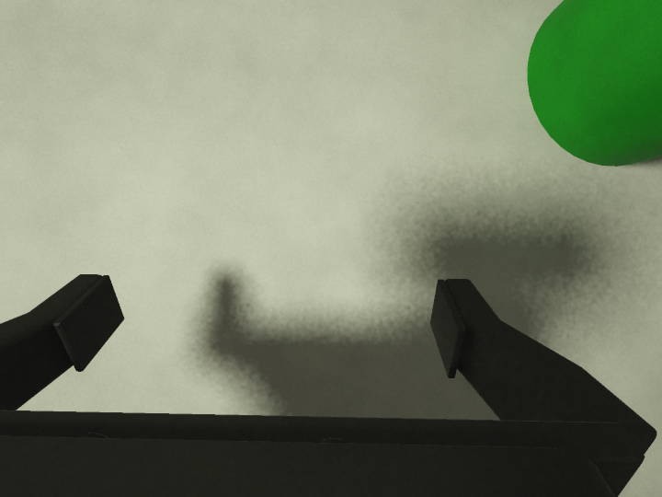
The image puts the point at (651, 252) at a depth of 171mm.
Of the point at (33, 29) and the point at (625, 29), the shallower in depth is the point at (625, 29).
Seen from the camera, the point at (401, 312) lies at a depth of 162mm.
